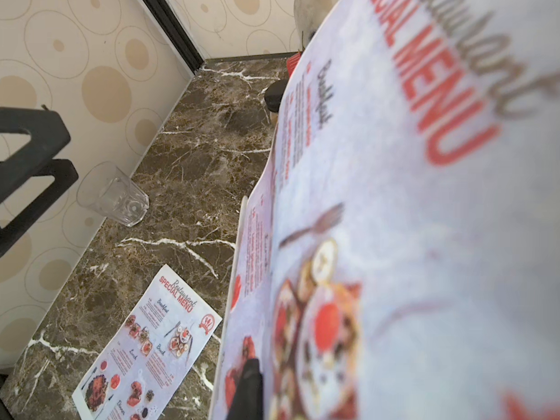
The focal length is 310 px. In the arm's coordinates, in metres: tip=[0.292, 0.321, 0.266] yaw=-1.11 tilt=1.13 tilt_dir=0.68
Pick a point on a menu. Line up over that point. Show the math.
Menu: pixel (133, 378)
Going straight down, the gripper lands at: (378, 411)
Error right in the image: about -0.306 m
Error up in the image: about 0.036 m
Image right, in the arm's axes = (cos(yaw), sin(yaw)) = (cos(-1.11), sin(-1.11)) = (0.445, -0.896)
Image up, in the arm's axes = (-sin(yaw), cos(yaw)) = (0.896, 0.445)
Move = error right * image right + error up * image up = -0.306 * (0.445, -0.896) + 0.036 * (0.896, 0.445) = (-0.104, 0.290) m
New position = tip + move = (0.292, 0.321) + (-0.104, 0.290) = (0.188, 0.611) m
Distance to move = sqrt((-0.104)^2 + 0.290^2) = 0.308 m
Lined up before moving (within 0.02 m)? 0.308 >= 0.02, so no
